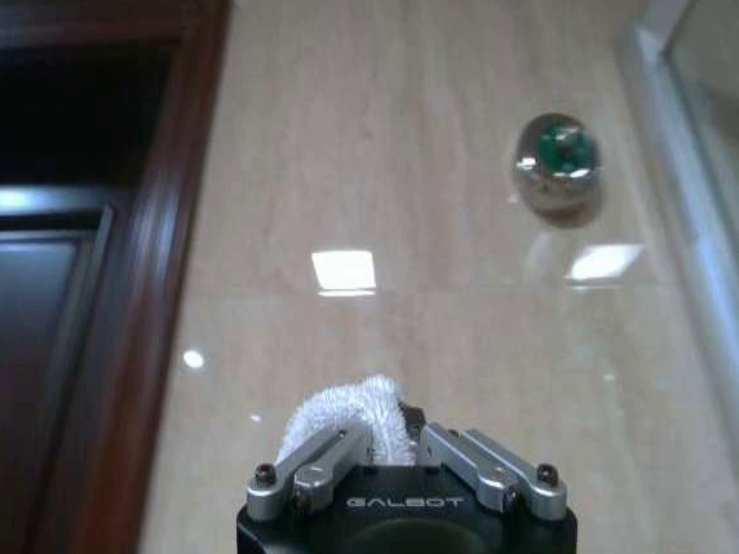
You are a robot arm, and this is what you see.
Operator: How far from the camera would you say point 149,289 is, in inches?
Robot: 16.5 in
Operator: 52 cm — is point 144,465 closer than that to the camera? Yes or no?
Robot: yes
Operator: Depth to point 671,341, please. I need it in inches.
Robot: 15.6 in
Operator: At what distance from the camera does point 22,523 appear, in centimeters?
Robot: 45.7 cm
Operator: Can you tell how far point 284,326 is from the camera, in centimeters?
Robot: 41.3 cm
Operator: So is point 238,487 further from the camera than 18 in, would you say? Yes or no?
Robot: no
